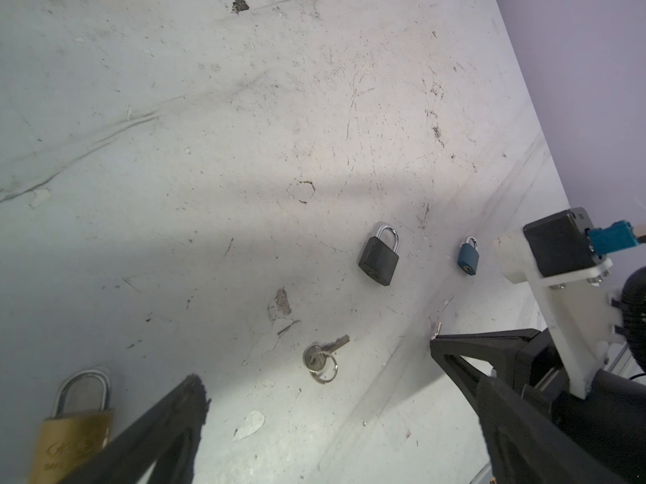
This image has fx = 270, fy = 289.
How far must the jaws travel forward to reach the level of the brass padlock at (x=75, y=434)? (Unit: m)
Answer:
About 0.012m
Is the brass padlock at (x=75, y=434) sitting left or right of the fingertips?
Answer:
Left
How far is the small blue padlock at (x=469, y=252) from the end effector fingertips? (Unit: m)
Answer:
About 0.256m
